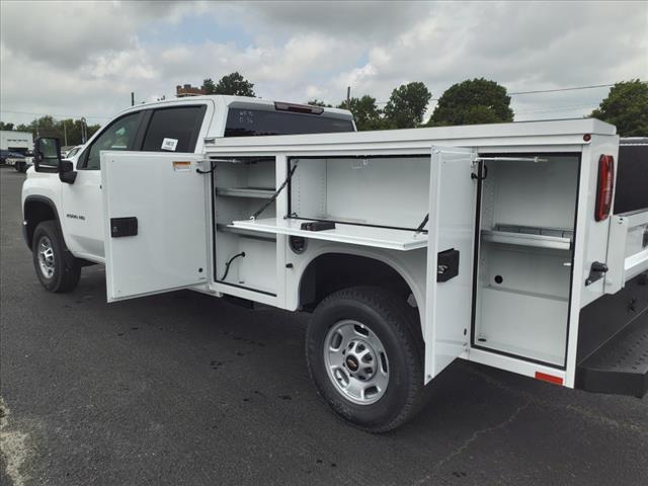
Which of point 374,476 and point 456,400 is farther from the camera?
point 456,400

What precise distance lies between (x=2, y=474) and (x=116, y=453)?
582mm

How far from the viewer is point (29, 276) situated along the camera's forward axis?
7461mm

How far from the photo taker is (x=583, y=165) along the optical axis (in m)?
2.40

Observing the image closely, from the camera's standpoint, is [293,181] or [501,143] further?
[293,181]

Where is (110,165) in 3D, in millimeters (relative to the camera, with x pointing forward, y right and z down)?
(3795, -1524, -554)

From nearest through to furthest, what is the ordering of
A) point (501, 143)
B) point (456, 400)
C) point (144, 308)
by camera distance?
point (501, 143), point (456, 400), point (144, 308)

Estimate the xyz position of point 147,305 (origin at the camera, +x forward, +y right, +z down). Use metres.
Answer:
(6.14, -2.04, 0.72)

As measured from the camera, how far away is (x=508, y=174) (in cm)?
294

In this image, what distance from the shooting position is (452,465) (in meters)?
3.00

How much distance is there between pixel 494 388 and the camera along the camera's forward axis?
13.3 feet

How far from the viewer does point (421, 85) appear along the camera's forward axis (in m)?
42.0

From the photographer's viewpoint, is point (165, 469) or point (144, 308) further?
point (144, 308)

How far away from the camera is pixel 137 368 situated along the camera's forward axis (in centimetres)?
435

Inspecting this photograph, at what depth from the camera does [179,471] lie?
2.92 m

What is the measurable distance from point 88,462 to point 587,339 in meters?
2.80

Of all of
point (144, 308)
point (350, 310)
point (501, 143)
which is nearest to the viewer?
point (501, 143)

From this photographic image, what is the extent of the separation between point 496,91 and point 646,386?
43955mm

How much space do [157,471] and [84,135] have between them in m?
79.7

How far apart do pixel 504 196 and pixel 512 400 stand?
170 cm

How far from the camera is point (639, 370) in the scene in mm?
2703

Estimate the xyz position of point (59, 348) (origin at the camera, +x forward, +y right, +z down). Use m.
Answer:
(4.75, -2.37, 0.95)

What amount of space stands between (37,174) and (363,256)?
184 inches
